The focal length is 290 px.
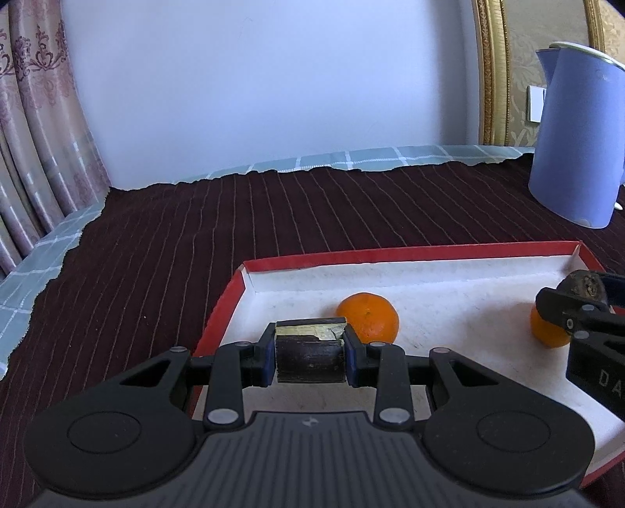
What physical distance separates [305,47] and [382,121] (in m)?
0.273

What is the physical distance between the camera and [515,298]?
0.195 metres

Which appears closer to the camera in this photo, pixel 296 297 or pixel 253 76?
pixel 296 297

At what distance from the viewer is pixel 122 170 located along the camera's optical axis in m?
0.853

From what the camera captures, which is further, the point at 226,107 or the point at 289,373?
the point at 226,107

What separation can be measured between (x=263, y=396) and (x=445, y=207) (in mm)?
283

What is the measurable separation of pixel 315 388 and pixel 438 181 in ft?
1.064

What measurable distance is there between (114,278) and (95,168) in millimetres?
853

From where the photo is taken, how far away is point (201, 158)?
0.803 meters

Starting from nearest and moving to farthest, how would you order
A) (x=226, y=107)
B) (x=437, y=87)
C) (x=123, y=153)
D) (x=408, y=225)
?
(x=408, y=225) → (x=437, y=87) → (x=226, y=107) → (x=123, y=153)

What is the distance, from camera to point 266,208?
373 millimetres

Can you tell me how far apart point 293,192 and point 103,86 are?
0.855 meters

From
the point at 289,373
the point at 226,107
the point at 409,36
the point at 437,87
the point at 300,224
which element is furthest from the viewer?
the point at 226,107

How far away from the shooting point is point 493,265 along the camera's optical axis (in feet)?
0.689

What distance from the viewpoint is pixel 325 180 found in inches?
16.23

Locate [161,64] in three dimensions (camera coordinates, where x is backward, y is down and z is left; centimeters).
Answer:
(-61.5, -56.0, 42.7)

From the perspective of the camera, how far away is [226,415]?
0.061 metres

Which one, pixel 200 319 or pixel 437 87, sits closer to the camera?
pixel 200 319

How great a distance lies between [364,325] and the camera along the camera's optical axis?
172 millimetres

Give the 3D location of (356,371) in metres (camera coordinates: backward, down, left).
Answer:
(-0.096, 0.039, -0.016)

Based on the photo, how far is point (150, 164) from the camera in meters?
0.832

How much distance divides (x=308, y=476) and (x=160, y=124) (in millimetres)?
949

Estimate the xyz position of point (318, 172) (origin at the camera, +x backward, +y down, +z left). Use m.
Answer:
(-0.432, -0.133, -0.012)
